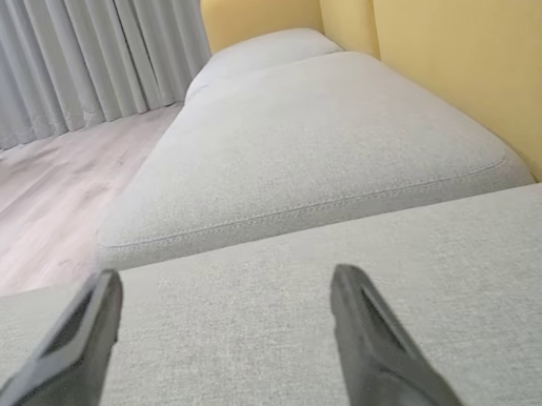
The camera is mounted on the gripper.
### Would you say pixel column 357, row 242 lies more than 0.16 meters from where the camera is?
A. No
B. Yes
B. Yes

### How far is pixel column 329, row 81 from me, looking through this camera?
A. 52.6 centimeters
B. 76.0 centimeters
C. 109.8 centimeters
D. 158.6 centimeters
C. 109.8 centimeters

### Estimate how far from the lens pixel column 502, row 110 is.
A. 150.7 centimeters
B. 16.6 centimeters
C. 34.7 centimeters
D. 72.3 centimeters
D. 72.3 centimeters

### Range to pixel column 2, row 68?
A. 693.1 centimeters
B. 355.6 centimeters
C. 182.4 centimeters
B. 355.6 centimeters

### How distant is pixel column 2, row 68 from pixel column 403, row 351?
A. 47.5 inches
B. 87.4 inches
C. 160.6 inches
C. 160.6 inches

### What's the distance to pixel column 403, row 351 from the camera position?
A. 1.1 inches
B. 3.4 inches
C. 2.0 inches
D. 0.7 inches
B. 3.4 inches

